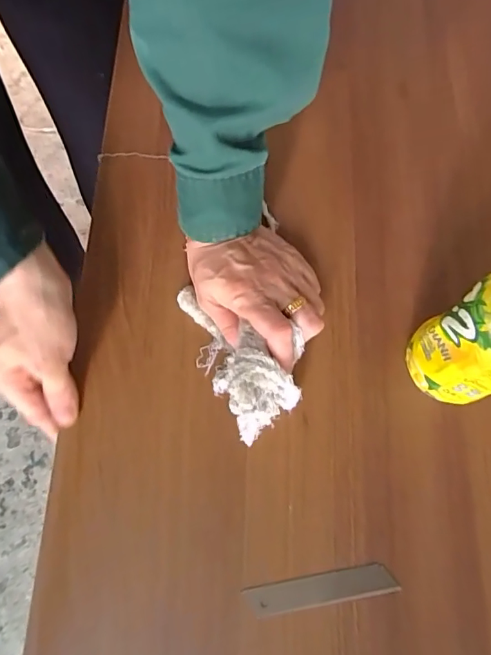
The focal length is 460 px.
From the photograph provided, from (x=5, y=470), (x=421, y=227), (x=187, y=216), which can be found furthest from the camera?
(x=5, y=470)

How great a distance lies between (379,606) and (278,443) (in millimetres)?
124

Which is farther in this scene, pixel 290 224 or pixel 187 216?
pixel 290 224

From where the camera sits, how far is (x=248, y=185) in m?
0.317

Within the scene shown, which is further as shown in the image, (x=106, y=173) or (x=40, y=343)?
(x=106, y=173)

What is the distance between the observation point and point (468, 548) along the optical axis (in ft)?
1.042

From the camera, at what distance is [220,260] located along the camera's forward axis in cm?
33.1

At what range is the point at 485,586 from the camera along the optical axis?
0.311m

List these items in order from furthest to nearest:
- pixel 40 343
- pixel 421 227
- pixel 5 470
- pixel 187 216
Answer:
pixel 5 470
pixel 421 227
pixel 187 216
pixel 40 343

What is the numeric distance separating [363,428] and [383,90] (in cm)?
31.9

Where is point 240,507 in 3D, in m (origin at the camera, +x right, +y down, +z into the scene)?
(-0.003, 0.126, 0.322)

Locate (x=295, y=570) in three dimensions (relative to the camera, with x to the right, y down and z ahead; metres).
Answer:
(0.034, 0.164, 0.311)

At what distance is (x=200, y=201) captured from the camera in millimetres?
314

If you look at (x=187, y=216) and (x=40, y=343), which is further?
(x=187, y=216)

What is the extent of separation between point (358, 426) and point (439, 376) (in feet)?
0.230

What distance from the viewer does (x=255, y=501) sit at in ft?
1.063

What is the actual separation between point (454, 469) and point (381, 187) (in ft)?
0.781

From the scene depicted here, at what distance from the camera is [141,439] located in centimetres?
33.4

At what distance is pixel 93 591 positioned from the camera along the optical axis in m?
0.306

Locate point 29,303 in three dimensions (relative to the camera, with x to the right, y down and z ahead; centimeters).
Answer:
(-13.8, -1.5, 29.5)

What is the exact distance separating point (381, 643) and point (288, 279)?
0.819 feet

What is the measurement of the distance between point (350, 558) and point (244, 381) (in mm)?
144

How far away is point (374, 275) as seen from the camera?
1.241ft
